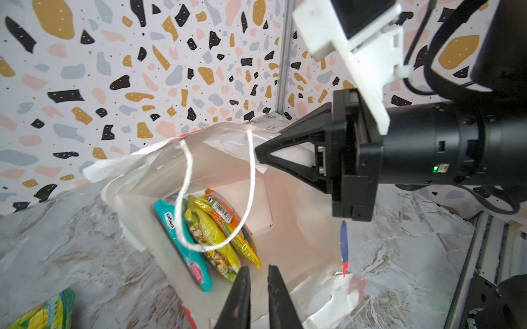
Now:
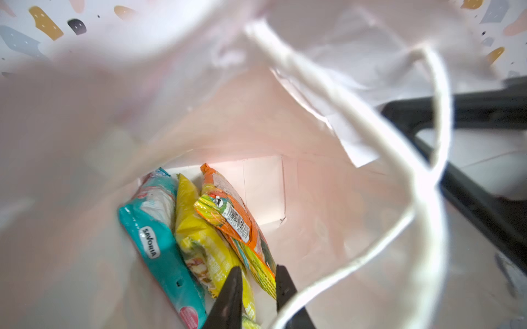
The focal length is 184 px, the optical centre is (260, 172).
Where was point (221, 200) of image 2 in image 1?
[211, 199]
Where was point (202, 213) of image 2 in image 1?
[199, 205]
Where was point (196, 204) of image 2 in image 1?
[196, 201]
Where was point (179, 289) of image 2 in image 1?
[194, 255]
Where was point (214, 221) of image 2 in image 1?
[207, 210]
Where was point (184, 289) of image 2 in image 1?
[197, 255]
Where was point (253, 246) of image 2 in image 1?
[234, 227]
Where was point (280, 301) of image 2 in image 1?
on the gripper
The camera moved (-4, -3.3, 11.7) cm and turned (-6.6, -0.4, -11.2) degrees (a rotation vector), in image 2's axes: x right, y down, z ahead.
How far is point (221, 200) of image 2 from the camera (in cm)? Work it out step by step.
Same point in image 1: (211, 199)
Lens distortion: small
With the camera's turn undone = (211, 199) rotated by (6.6, 0.4, 11.2) degrees = (210, 168)
Parallax in y = 168 − 200 = -32 px
Pixels from centre = 168 − 172 = -4 px
Depth = (focal length × move down − pixels from centre × move ahead) ÷ parallax = (184 × (-3.3) − (-4) × 11.7) ÷ (-32) = (-607.2 − (-46.8)) ÷ (-32) = -560.4 ÷ (-32) = 17.5 cm
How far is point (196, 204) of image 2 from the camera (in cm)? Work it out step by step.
Same point in image 1: (196, 201)
Lens distortion: small
With the camera's turn undone = (196, 201) rotated by (6.6, 0.4, 11.2) degrees = (196, 167)
Parallax in y = 167 − 204 = -37 px
Pixels from centre = 167 − 172 = -5 px
Depth = (focal length × move down − pixels from centre × move ahead) ÷ parallax = (184 × (-3.3) − (-5) × 11.7) ÷ (-37) = (-607.2 − (-58.5)) ÷ (-37) = -548.7 ÷ (-37) = 14.8 cm
